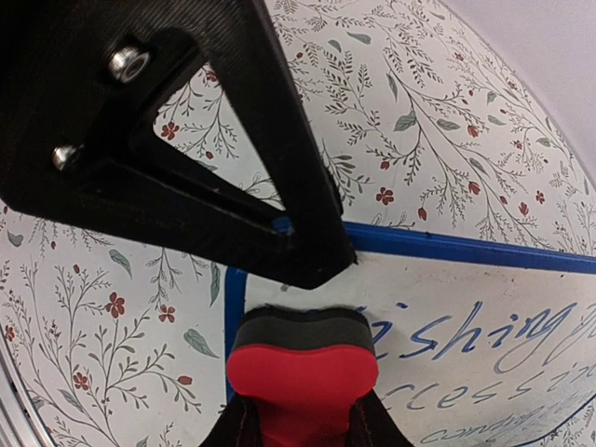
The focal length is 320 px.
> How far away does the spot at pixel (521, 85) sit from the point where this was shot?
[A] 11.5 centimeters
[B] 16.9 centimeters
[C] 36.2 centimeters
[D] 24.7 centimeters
C
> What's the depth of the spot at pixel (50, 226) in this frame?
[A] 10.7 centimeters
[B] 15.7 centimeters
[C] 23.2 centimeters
C
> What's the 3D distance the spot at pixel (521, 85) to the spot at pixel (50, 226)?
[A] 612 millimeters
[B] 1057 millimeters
A
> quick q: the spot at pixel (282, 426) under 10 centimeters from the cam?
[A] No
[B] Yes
B
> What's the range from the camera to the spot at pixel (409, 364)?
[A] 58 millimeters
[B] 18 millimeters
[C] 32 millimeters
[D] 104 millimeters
D
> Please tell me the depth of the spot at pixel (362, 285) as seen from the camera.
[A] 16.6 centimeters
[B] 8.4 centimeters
B
